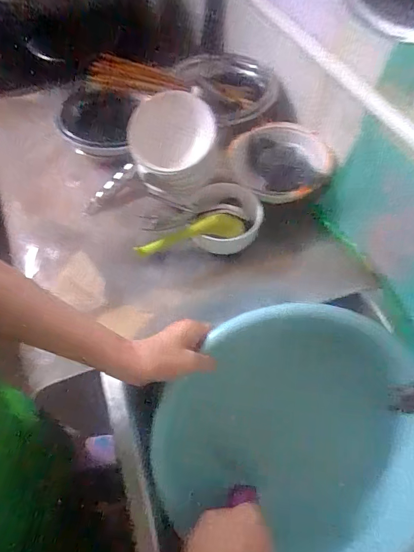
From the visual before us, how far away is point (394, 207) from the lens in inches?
18.36

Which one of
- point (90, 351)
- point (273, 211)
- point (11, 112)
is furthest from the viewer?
point (11, 112)

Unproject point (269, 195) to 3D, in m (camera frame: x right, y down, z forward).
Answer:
(0.094, -0.121, 0.566)

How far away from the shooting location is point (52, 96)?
63.4 cm

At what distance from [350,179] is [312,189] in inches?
2.20

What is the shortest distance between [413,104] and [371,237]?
0.165 metres

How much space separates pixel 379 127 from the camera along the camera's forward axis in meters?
0.431

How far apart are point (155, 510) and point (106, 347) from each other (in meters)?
0.191

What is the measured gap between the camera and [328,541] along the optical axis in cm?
44.5

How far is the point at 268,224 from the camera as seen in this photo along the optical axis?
563 millimetres

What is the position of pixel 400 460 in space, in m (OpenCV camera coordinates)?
(0.234, 0.222, 0.442)

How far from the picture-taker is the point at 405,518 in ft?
1.388

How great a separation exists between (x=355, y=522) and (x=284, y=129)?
1.798 ft

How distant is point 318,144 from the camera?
0.566 m

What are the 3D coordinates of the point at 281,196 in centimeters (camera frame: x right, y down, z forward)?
(11.0, -11.9, 56.0)

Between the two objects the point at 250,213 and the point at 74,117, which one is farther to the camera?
the point at 74,117

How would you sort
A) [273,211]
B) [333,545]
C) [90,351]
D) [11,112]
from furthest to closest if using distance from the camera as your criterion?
1. [11,112]
2. [273,211]
3. [333,545]
4. [90,351]

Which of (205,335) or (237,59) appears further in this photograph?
(237,59)

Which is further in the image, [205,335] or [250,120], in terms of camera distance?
[250,120]

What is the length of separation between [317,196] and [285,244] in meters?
0.080

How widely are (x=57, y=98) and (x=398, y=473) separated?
0.746 metres

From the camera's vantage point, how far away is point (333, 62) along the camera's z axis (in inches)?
19.29

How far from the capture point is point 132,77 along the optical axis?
0.594m
